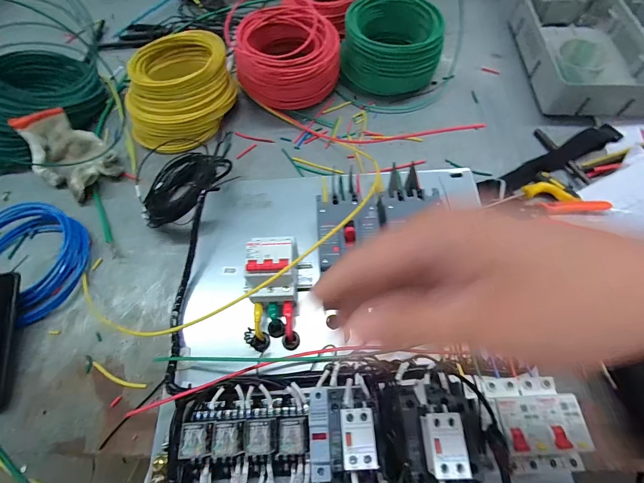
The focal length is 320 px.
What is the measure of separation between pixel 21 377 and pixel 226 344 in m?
0.235

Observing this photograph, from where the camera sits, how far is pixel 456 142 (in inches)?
21.36

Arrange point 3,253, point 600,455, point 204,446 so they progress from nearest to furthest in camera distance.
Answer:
point 204,446
point 600,455
point 3,253

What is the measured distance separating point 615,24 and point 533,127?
0.300m

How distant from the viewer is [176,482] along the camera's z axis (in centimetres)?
30.6

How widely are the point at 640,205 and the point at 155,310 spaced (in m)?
0.678

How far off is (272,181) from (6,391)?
41.5 cm

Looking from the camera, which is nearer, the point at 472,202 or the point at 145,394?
the point at 145,394

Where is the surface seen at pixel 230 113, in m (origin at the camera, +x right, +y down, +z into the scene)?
(-0.169, -0.236, 0.590)

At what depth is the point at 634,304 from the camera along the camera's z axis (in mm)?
123

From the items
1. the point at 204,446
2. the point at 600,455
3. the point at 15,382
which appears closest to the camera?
the point at 204,446

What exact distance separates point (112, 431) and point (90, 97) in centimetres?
59.4

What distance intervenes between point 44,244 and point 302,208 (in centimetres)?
39.7

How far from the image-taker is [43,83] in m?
0.605

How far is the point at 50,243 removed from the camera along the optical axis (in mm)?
493

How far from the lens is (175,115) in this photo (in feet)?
1.740

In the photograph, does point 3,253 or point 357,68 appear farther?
point 357,68

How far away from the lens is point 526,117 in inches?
22.14

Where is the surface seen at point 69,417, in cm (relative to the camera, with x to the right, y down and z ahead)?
(-29.2, 20.3, 37.0)

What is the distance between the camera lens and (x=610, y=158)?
0.488 metres

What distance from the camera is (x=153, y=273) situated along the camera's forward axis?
446mm

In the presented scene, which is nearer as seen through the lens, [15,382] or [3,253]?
[15,382]

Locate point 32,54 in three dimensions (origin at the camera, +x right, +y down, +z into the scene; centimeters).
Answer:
(-53.5, -34.5, 59.1)
